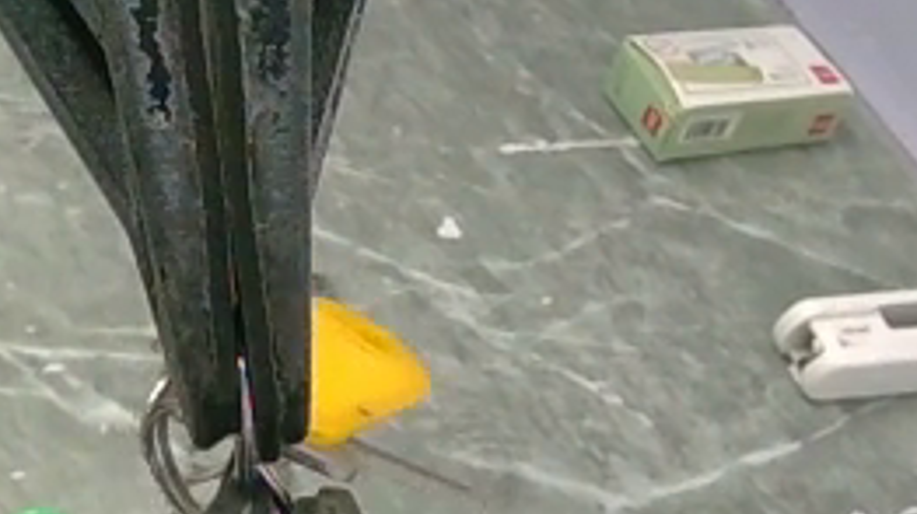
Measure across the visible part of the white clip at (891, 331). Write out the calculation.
Actual span: about 4.3 cm
Edge pixels: (888, 295), (897, 392)
Span in pixels = sqrt((897 - 888)^2 + (392 - 295)^2) = 97 px
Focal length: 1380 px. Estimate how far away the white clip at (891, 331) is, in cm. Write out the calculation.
Depth = focal length * actual span / span in pixels = 1380 * 4.3 / 97 = 61.2 cm
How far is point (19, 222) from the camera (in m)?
0.549
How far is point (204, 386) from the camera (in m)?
0.130
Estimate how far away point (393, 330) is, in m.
0.559
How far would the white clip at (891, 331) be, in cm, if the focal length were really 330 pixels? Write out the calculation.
Depth = focal length * actual span / span in pixels = 330 * 4.3 / 97 = 14.6 cm
